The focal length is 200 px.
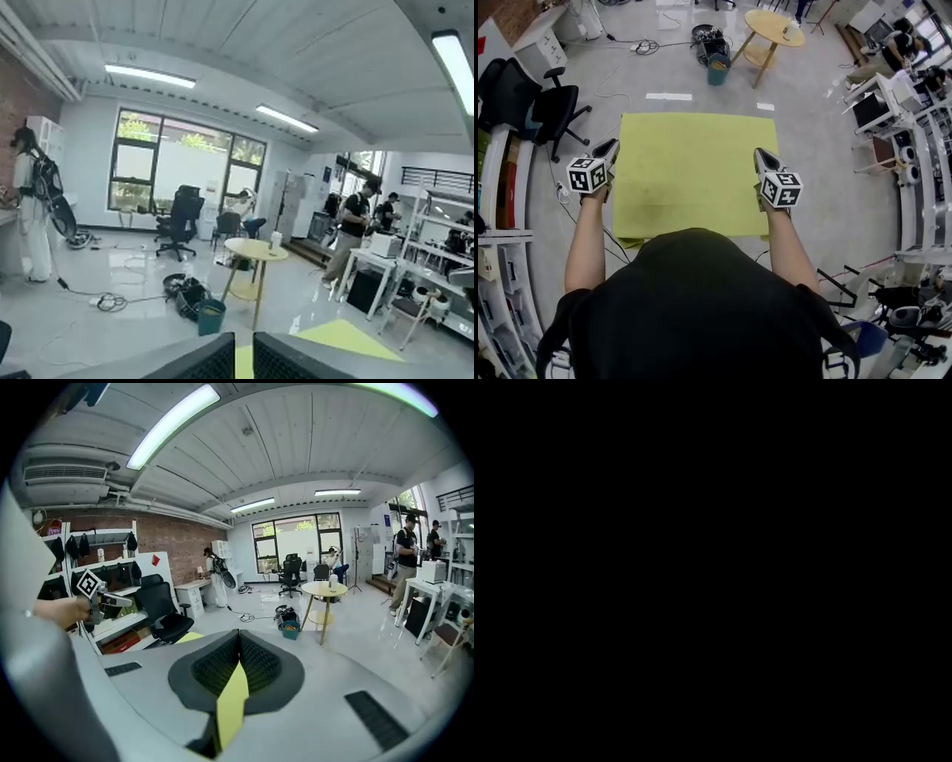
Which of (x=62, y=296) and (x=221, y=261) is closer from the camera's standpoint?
(x=62, y=296)

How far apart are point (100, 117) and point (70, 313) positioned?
521.1 centimetres

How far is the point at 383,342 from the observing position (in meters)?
1.98

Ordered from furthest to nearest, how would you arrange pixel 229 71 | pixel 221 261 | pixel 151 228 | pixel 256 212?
pixel 256 212, pixel 151 228, pixel 221 261, pixel 229 71

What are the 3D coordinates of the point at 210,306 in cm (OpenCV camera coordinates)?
(-30.9, 127.0, 200.2)

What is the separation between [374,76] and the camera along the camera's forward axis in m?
2.89

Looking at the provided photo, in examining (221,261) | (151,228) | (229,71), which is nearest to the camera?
(229,71)

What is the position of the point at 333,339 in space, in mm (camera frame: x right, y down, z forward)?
(422, 634, 678)

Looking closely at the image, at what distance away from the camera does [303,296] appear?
317.2 cm

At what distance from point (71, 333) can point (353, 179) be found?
10157 mm

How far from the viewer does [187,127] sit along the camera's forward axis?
21.042 feet

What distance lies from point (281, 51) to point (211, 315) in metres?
3.77

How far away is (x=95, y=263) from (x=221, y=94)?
15.513 feet

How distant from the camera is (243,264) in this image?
13.026ft

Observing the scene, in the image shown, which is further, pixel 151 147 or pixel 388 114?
pixel 151 147

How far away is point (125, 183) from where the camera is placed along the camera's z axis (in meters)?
5.73

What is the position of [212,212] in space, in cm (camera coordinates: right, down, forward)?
(-71.8, 68.1, 608.4)

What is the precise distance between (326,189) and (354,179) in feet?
5.68

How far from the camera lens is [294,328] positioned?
2.22 metres

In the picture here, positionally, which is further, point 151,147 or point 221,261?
point 151,147

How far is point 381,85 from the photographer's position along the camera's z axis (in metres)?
3.03

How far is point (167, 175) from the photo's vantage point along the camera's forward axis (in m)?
6.22

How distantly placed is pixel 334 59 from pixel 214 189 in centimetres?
434.9
